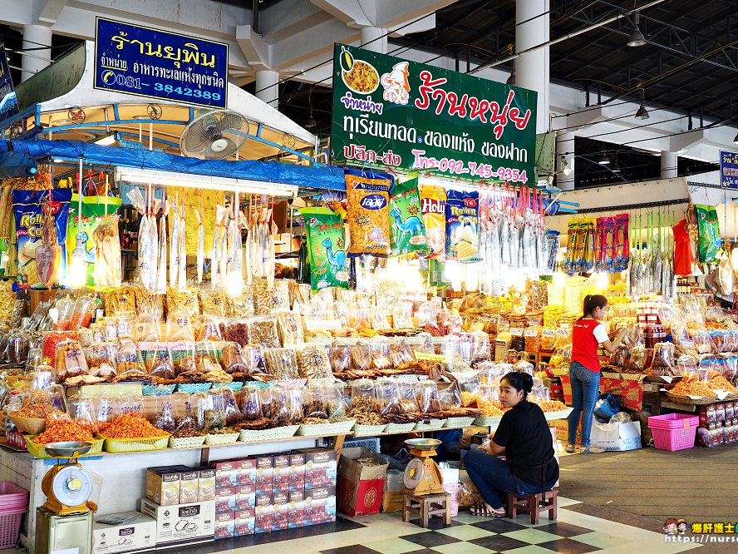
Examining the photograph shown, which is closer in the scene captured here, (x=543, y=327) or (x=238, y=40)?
(x=543, y=327)

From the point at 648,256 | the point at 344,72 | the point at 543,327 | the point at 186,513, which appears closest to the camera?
the point at 186,513

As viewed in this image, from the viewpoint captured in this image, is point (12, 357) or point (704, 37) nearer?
point (12, 357)

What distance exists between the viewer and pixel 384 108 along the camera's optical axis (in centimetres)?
639

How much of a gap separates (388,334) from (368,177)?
5.97 ft

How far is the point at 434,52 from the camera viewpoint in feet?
55.8

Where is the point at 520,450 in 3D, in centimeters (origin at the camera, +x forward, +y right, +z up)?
(547, 112, -128)

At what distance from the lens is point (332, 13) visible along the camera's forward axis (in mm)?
12365

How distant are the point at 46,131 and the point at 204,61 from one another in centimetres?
128

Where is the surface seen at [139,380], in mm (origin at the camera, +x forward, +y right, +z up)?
(5575, -1709, -770)

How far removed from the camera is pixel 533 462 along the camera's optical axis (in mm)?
5456

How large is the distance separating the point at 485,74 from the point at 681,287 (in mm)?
8691

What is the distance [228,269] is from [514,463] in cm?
266

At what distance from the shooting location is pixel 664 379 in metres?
8.69

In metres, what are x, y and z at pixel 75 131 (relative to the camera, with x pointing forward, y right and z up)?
(6.42, -2.51, 1.24)

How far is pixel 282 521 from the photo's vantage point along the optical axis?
534 cm

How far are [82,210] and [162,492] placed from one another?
7.39 feet

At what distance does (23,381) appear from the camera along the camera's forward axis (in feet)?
18.1

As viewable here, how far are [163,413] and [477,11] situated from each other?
472 inches

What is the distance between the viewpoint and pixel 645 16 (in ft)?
48.1

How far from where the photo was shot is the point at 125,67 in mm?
5439

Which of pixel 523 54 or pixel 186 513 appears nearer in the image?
pixel 186 513

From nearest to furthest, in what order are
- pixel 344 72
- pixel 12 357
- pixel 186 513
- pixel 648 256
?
pixel 186 513
pixel 344 72
pixel 12 357
pixel 648 256
